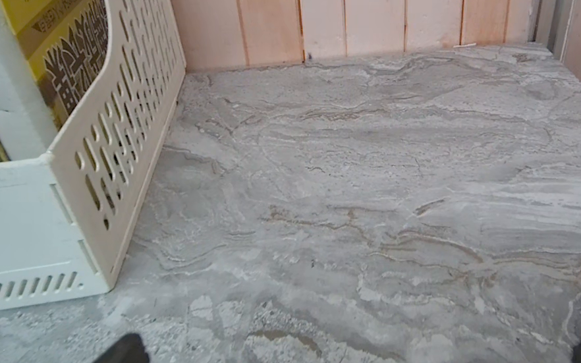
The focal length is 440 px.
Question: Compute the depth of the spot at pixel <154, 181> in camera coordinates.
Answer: 36.3 centimetres

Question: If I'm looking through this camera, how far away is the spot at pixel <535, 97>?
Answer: 37.7 centimetres

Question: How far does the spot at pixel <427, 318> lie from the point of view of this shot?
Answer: 24.4 centimetres

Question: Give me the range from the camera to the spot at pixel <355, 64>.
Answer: 46.3 centimetres

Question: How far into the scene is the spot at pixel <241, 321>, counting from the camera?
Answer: 26.3 centimetres

